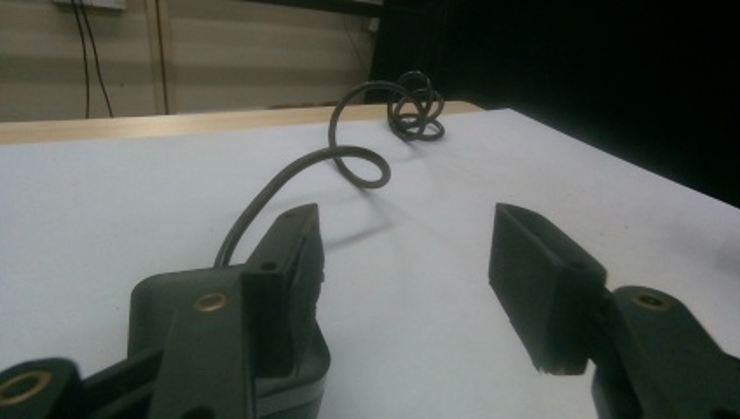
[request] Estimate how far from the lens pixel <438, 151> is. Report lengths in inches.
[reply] about 17.9 in
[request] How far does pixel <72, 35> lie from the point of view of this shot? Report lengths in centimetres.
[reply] about 108.0 cm
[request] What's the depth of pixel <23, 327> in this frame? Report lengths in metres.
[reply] about 0.177 m
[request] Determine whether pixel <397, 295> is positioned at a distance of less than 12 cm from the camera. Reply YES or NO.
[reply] NO
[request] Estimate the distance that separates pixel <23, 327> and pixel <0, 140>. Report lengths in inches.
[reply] about 9.8 in
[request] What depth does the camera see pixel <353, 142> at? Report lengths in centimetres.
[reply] about 42.2 cm
